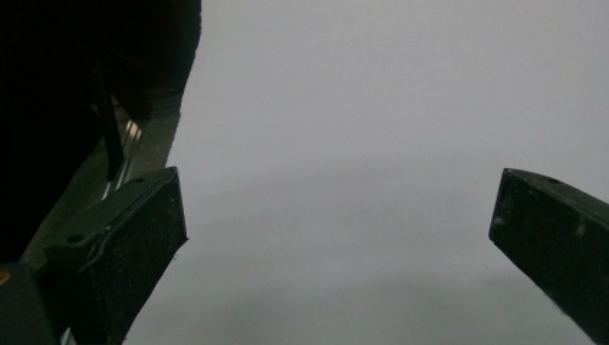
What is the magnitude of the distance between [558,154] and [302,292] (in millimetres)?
142

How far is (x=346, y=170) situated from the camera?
0.557ft

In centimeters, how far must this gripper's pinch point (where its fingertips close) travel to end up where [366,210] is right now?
4.6

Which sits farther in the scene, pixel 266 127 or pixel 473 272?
pixel 266 127

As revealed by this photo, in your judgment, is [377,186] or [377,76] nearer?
[377,186]

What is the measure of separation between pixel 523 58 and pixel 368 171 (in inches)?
5.36

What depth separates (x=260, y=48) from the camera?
0.262 m

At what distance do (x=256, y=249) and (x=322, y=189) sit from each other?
4.6cm

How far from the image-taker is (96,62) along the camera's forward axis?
2.342 ft

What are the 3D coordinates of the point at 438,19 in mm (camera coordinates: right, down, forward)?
(107, -122, 247)

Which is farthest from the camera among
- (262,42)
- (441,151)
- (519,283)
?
(262,42)

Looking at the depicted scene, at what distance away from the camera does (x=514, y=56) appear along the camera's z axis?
204 millimetres

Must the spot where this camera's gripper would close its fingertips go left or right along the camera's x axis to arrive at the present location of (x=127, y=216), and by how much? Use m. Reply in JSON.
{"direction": "left", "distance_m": 0.047}

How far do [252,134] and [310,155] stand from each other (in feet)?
0.146

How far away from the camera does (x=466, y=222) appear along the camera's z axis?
0.140m

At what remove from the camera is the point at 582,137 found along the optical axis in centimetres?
15.7

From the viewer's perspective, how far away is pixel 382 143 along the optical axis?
6.98 inches

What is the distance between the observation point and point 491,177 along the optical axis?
0.152 metres

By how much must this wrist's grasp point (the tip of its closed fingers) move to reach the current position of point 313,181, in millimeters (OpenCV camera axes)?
(-5, -3, 55)

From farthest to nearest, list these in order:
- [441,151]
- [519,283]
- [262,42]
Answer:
[262,42]
[441,151]
[519,283]

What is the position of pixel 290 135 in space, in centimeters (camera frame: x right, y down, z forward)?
(-0.9, -2.3, 19.3)

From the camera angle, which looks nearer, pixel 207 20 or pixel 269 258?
pixel 269 258

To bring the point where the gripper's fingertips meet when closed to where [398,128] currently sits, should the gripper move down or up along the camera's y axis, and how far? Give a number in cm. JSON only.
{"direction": "up", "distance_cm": 3.3}

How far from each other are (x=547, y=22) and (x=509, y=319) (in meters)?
0.216

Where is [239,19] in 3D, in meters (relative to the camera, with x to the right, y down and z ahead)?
(-0.063, -0.148, 0.300)

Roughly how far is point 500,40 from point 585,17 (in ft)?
0.198

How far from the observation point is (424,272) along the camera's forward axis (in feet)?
0.427
